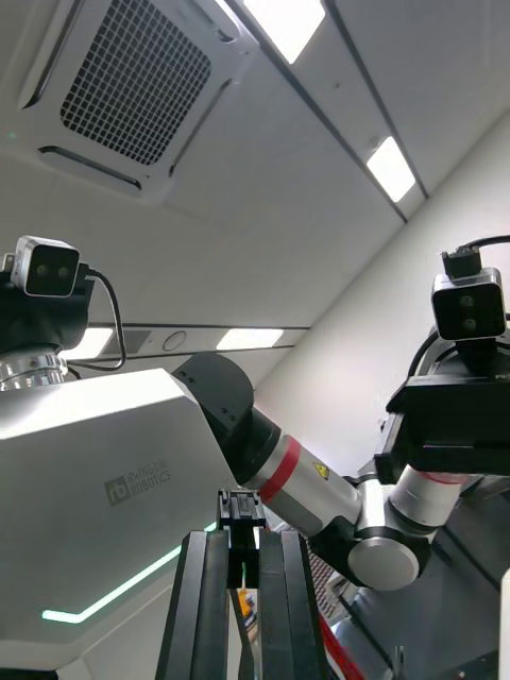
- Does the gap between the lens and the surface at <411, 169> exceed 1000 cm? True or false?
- false
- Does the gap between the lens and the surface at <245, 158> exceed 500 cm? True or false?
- false
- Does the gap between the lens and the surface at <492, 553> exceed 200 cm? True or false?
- true
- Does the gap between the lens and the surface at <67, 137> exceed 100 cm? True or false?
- true
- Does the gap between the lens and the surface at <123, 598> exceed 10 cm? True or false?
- true
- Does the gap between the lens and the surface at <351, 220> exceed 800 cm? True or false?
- false
